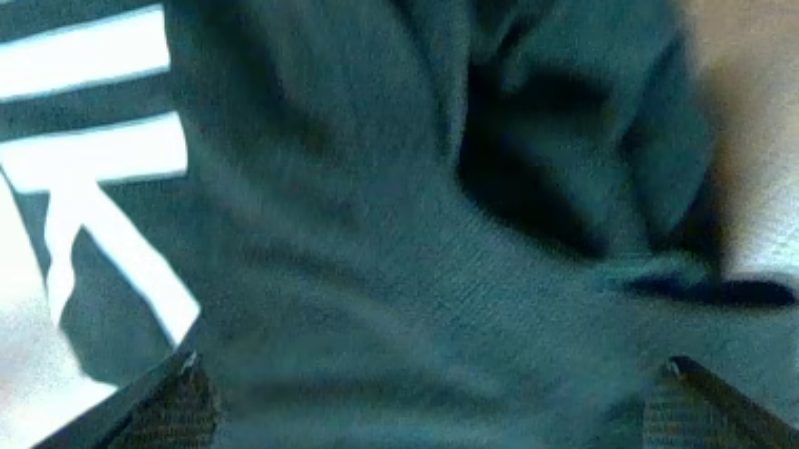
The approach-axis offset between the TCP and the dark garment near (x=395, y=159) is 10 centimeters.
Seen from the wrist camera, the dark garment is offset from the fingertips by 1 centimeter to the left.
